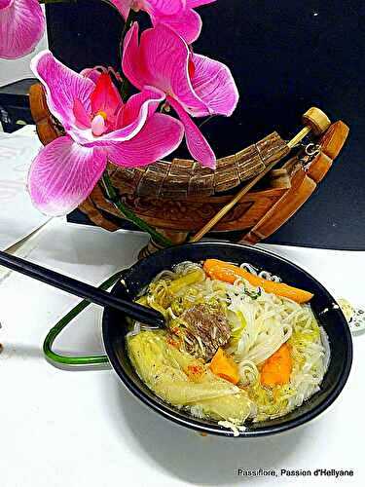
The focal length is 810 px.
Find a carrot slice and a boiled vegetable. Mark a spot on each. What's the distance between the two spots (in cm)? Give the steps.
Carrot slice: at (254, 280), depth ≈ 54.7 cm
Boiled vegetable: at (179, 378), depth ≈ 48.0 cm
Gap across the image ≈ 7.5 cm
Depth gap = 54.7 − 48.0 = 6.7 cm
Straight-line distance = √(gap across the image² + depth gap²) = √(7.5² + 6.7²) = 10.1 cm
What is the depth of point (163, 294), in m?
0.537
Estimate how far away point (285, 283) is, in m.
0.549
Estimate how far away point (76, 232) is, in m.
0.673
